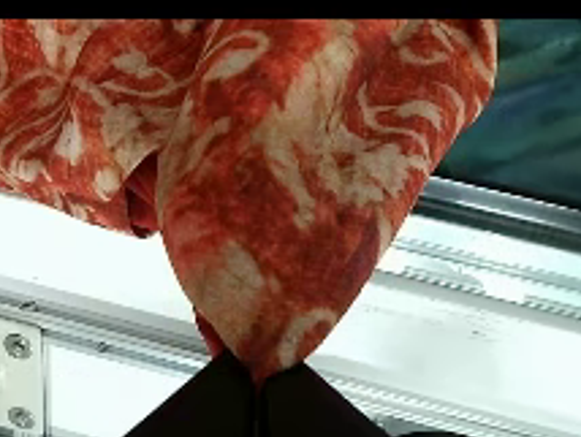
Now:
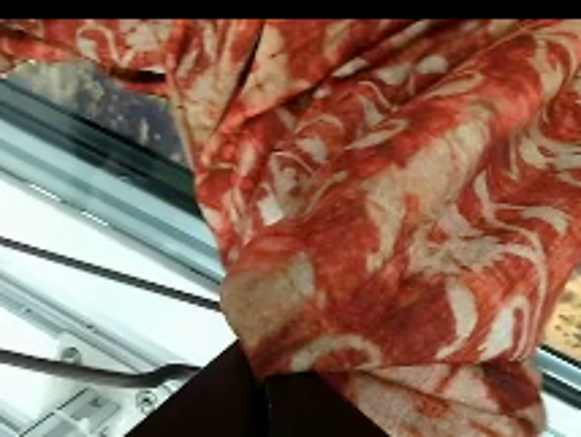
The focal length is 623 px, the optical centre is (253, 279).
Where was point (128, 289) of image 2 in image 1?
out of view
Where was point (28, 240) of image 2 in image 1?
out of view
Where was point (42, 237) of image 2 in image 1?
out of view
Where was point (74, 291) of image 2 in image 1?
out of view
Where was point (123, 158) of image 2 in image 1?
out of view
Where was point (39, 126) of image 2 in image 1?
out of view
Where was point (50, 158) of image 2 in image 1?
out of view
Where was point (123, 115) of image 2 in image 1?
out of view
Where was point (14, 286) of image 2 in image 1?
out of view
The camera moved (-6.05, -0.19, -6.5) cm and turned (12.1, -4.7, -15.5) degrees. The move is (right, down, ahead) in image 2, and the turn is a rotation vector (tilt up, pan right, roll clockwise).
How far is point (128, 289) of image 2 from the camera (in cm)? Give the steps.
Match in image 1: out of view, so can't triangulate
Estimated depth ≈ 49.3 cm
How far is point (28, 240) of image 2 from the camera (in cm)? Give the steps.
Match in image 1: out of view, so can't triangulate
Estimated depth ≈ 52.0 cm
